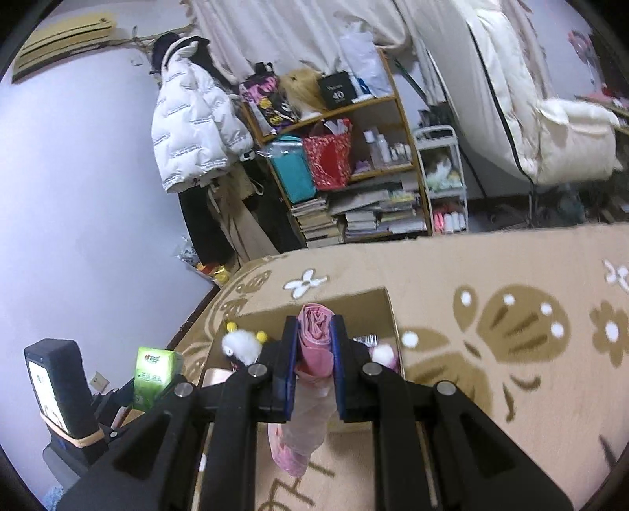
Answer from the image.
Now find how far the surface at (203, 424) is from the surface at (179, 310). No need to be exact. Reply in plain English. I get 56 in.
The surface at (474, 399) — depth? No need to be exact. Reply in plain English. I'd say 9 in.
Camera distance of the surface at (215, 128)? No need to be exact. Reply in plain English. I'd say 33 in.
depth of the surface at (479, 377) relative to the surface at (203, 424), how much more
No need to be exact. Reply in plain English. Roughly 7 in farther from the camera.
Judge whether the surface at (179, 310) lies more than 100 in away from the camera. no
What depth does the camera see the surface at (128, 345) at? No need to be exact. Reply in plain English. Around 37 in.
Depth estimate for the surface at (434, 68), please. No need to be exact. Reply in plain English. Close to 28 in.
